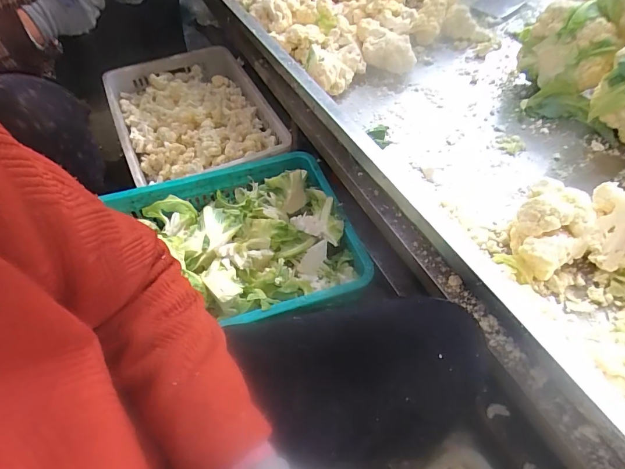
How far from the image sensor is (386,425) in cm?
34.8

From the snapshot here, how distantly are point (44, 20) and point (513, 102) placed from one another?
933 mm

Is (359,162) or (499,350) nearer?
(499,350)

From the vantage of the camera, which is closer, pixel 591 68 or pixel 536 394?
pixel 536 394

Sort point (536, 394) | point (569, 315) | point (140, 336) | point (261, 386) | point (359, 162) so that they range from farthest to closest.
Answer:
point (359, 162) > point (569, 315) > point (536, 394) > point (261, 386) > point (140, 336)

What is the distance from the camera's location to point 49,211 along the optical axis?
202mm

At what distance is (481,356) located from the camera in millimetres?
363

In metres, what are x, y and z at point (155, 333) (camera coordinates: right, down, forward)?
(-0.122, 0.077, 0.295)

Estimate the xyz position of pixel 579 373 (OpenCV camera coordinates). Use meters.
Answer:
(0.280, 0.146, 0.399)

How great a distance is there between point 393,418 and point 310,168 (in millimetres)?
537

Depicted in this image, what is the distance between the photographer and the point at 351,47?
0.80 m

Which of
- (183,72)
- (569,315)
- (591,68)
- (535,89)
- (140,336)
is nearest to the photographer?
(140,336)

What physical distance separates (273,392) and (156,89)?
92.6cm

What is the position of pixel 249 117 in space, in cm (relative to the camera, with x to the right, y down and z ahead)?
(-16.2, -30.3, 98.8)

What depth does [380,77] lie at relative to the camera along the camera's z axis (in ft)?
2.69

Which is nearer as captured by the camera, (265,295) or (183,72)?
(265,295)

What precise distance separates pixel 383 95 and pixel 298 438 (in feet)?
2.20

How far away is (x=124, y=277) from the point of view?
0.910 ft

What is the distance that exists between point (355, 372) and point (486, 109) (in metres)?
0.65

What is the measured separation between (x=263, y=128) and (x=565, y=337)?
2.540 ft

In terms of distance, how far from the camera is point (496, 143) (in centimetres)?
70.9

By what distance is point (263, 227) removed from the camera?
0.69m

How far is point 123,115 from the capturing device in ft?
3.19
